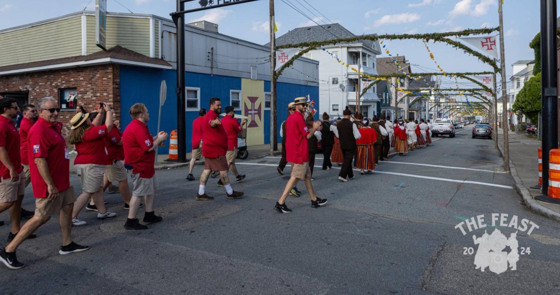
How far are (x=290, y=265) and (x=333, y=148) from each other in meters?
9.40

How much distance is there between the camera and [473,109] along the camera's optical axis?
79.0m

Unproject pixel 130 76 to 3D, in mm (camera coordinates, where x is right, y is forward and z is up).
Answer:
(-5752, 15828, 2729)

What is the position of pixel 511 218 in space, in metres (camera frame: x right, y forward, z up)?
(3.86, 6.86, -1.18)

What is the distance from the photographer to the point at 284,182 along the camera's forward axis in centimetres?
1017

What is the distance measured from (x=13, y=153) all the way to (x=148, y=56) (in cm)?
1179

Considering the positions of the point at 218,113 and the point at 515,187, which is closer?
the point at 218,113

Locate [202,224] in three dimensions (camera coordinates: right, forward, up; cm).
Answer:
(-118, 626, -116)

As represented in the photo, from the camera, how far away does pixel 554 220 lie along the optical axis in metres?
6.68

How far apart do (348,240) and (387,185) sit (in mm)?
4743

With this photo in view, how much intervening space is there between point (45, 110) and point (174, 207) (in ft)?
10.5

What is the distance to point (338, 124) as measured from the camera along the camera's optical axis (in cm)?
1088

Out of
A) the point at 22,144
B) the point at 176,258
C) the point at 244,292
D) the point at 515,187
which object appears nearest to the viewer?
the point at 244,292

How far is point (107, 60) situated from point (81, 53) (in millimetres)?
2735

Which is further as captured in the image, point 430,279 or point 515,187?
point 515,187

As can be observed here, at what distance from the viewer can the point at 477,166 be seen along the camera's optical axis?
558 inches

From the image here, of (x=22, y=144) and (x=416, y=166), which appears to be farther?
(x=416, y=166)

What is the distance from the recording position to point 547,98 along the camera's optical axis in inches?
319

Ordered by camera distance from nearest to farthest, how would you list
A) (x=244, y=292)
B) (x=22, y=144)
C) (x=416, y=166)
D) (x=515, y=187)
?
(x=244, y=292) → (x=22, y=144) → (x=515, y=187) → (x=416, y=166)

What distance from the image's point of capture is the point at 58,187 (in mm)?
4645

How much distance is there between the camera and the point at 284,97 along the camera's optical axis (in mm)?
26234

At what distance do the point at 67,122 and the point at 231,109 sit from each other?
10215mm

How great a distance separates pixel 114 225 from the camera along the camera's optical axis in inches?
244
